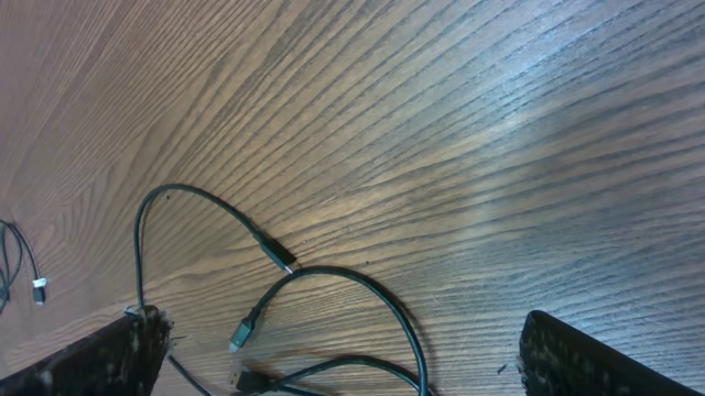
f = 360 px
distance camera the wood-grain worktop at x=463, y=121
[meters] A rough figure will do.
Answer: 0.17 meters
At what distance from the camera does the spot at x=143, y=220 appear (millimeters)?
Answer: 335 millimeters
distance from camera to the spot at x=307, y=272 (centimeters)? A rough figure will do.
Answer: 24 centimeters
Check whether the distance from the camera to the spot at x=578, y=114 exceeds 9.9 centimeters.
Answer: yes
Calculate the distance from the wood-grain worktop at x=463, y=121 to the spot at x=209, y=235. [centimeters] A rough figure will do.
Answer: 22 centimeters
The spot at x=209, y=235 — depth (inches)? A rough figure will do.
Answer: 11 inches
